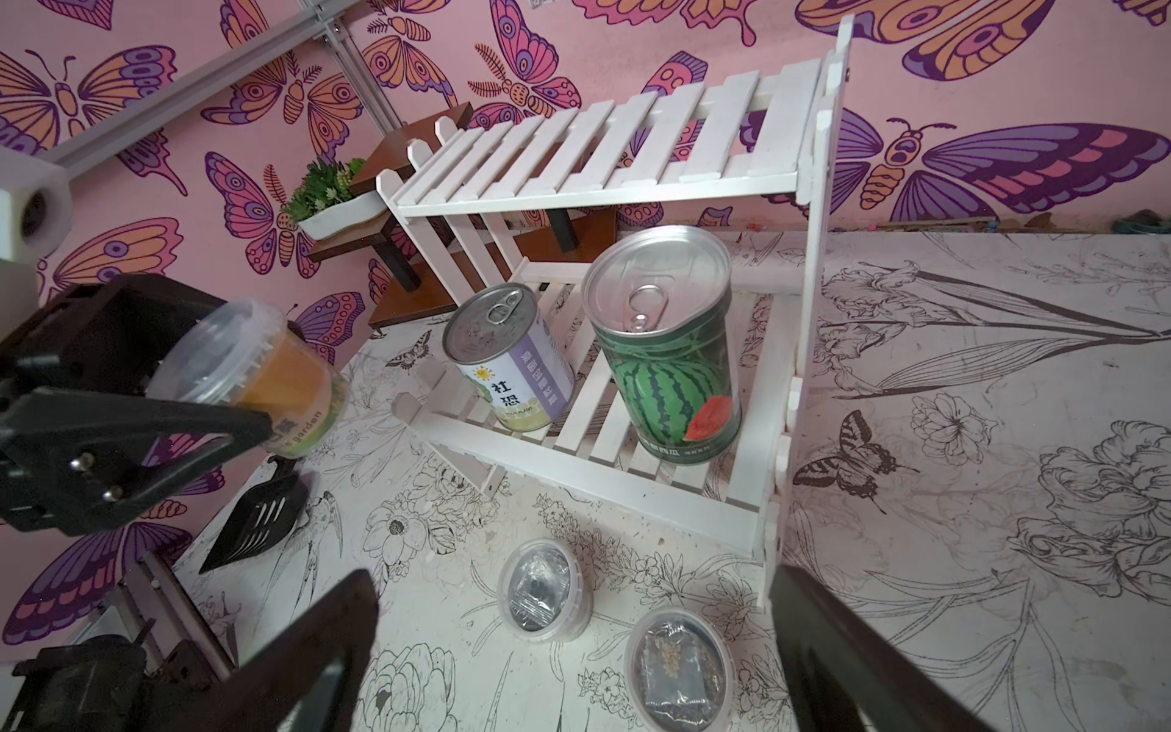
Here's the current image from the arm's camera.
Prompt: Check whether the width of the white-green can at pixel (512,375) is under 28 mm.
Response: no

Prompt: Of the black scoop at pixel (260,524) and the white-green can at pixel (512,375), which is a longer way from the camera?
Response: the black scoop

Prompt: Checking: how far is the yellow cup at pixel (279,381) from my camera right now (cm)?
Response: about 20.7 cm

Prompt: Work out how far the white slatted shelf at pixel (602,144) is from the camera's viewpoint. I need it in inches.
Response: about 9.8 in

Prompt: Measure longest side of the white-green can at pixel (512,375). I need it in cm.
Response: about 10.9 cm

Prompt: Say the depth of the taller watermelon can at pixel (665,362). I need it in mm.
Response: about 196 mm

